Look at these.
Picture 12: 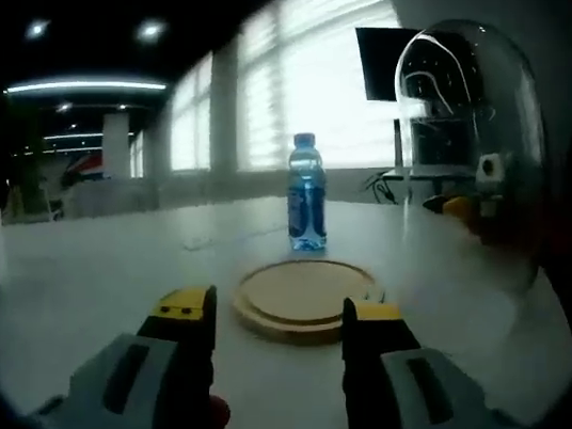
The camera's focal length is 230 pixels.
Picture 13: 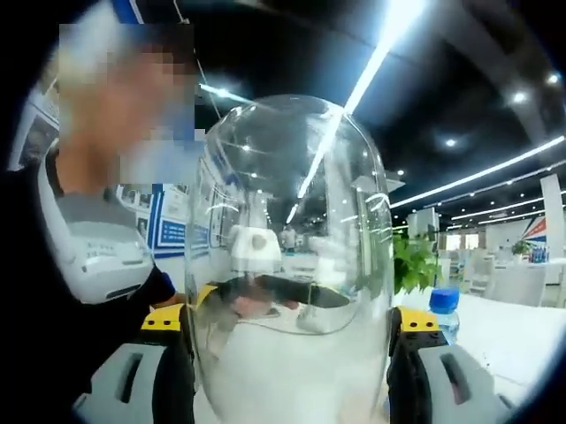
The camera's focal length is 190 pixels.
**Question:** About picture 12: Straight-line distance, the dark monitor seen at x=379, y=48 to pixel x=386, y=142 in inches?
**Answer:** Close to 25.1 inches.

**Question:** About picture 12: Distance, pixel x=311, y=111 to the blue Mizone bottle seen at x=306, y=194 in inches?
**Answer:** 58.5 inches or so.

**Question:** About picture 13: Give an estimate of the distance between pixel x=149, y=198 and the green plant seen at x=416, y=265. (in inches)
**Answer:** approx 77.9 inches

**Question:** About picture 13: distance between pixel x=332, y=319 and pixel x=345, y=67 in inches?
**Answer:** Straight line: 90.2 inches.

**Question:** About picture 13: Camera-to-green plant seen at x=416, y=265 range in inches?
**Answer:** It's 20.3 inches away.

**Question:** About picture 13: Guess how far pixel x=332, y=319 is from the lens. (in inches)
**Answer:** It's about 2.9 inches away.

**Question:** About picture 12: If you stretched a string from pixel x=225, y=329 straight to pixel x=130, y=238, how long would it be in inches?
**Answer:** It comes to 19.7 inches.

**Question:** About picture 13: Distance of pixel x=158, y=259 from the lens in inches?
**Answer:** It's 61.6 inches away.

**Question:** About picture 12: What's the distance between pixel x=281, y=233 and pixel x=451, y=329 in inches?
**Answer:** Approximately 18.6 inches.

